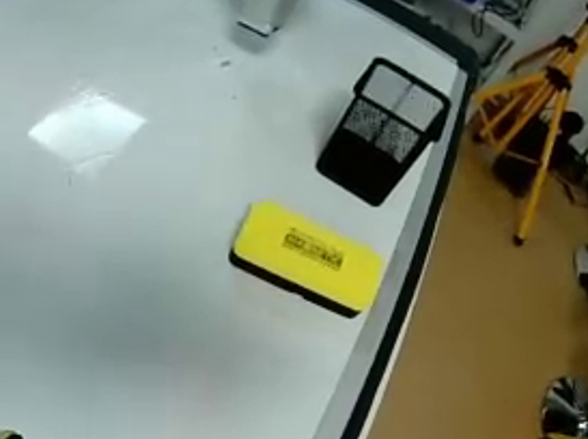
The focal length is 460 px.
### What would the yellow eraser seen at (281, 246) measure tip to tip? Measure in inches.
Somewhere around 4.3 in.

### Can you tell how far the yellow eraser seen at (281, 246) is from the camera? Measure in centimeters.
32.8 cm from the camera.

